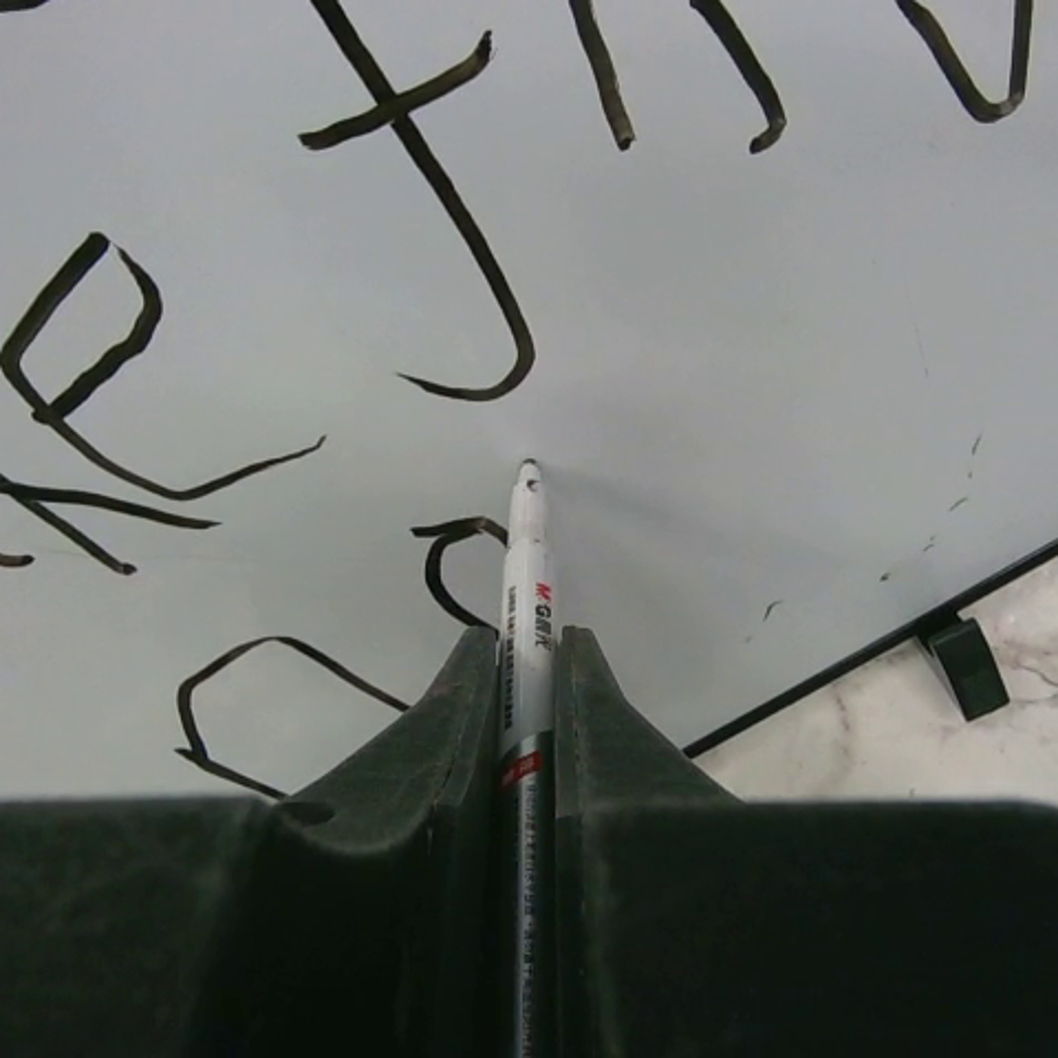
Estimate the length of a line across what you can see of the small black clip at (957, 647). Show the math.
Real size ≈ 2.9 cm
Opposite edges: (938, 614), (994, 709)
Size in the image = √((994 − 938)² + (709 − 614)²) = 110 px
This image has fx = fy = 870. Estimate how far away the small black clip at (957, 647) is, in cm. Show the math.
Depth = focal length × real size / size in the image = 870 × 2.9 / 110 = 22.9 cm
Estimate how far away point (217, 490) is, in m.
0.176
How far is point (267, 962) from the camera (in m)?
0.038
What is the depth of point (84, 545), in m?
0.178
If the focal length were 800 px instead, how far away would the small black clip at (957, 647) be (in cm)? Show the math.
Depth = focal length × real size / size in the image = 800 × 2.9 / 110 = 21.1 cm
